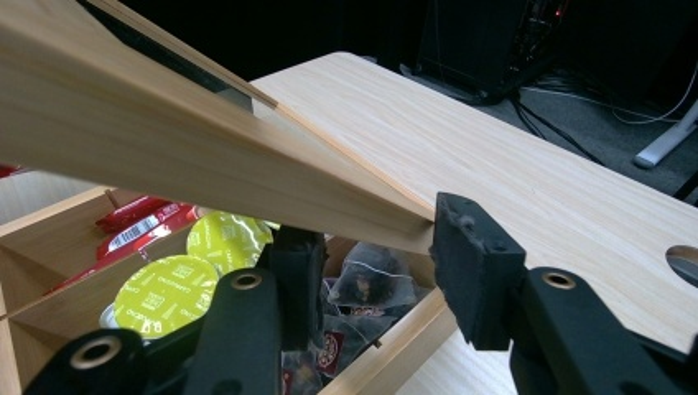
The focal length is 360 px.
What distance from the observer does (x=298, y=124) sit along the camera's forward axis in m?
0.309

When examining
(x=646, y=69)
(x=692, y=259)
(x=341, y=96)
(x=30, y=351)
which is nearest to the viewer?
(x=30, y=351)

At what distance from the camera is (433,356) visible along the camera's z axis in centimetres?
24.8

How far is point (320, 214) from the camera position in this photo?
2.88 inches

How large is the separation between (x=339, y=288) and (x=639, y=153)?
1706 millimetres

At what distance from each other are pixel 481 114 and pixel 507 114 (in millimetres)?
1366

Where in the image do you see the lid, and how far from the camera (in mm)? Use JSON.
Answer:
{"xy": [190, 148], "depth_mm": 49}

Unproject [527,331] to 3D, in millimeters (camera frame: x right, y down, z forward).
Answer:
(34, 26, 68)

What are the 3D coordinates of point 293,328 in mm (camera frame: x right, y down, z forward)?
(-12, 28, 77)

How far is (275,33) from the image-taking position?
1.390 metres

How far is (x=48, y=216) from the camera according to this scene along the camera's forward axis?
0.239 m

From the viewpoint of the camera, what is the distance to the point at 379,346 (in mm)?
179

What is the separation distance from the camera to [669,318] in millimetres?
271

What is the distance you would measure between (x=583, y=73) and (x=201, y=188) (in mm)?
2246

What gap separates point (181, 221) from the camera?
0.241m

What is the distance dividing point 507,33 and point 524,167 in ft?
4.378

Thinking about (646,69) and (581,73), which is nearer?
(646,69)

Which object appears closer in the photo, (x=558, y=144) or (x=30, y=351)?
(x=30, y=351)
